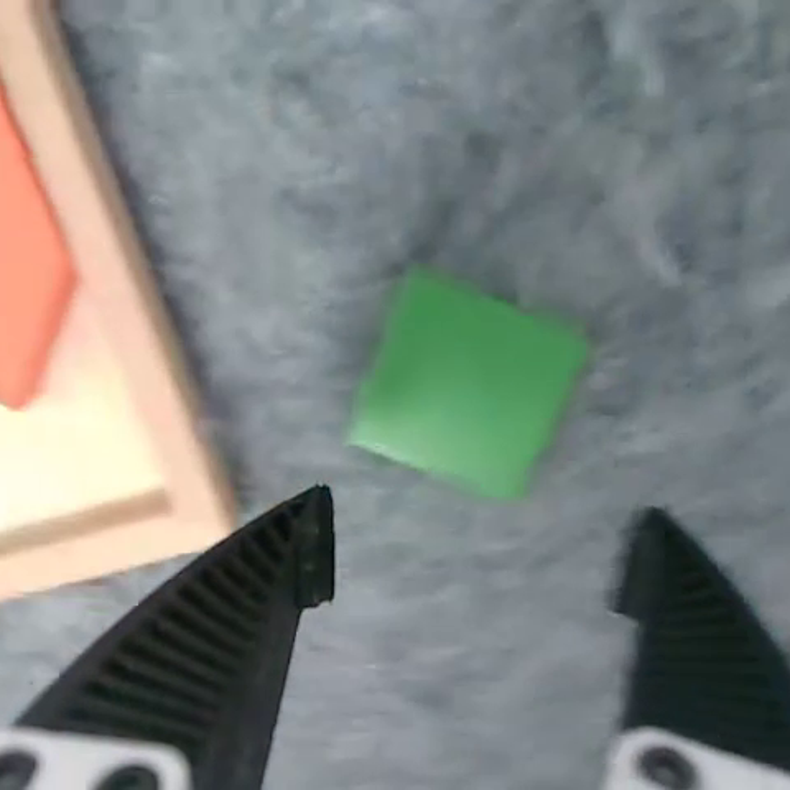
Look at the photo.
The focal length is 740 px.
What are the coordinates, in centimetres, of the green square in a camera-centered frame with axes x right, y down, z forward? 1.5, -0.3, 13.9
